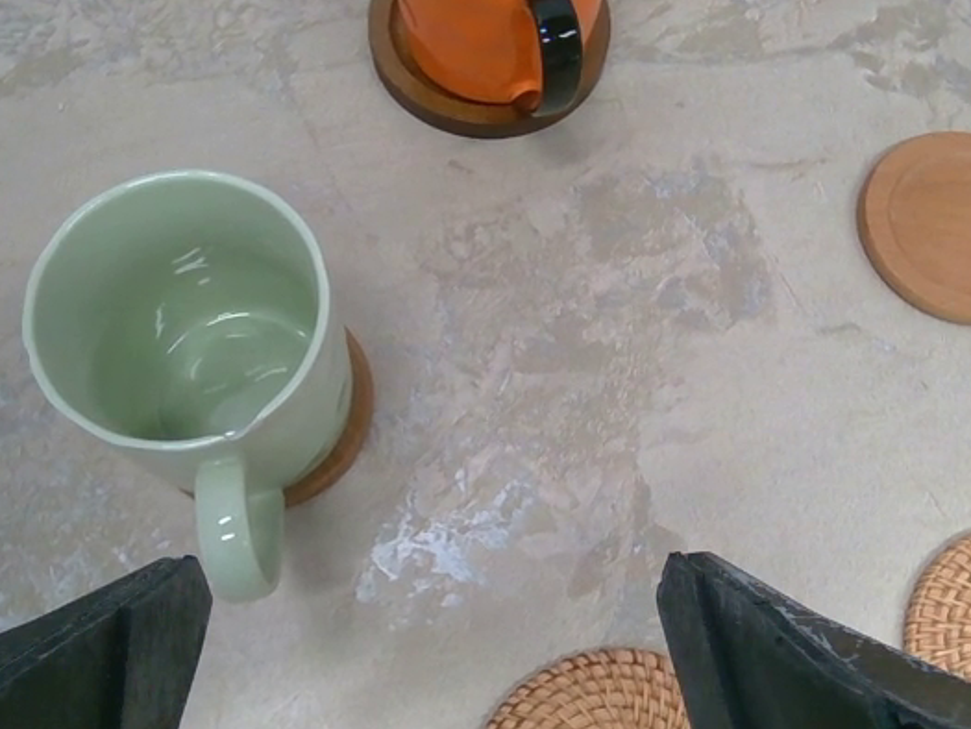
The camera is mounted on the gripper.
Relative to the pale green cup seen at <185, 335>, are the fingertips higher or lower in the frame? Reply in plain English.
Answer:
In the frame, the fingertips appear lower than the pale green cup seen at <185, 335>.
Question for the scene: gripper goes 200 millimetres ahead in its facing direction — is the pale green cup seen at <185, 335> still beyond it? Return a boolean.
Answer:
false
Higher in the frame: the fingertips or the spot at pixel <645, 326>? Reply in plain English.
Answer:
In the frame, the spot at pixel <645, 326> appears higher than the fingertips.
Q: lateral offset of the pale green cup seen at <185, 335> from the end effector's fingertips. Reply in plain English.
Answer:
Measured left/right from the fingertips, the pale green cup seen at <185, 335> sits 10.7 centimetres to the left.
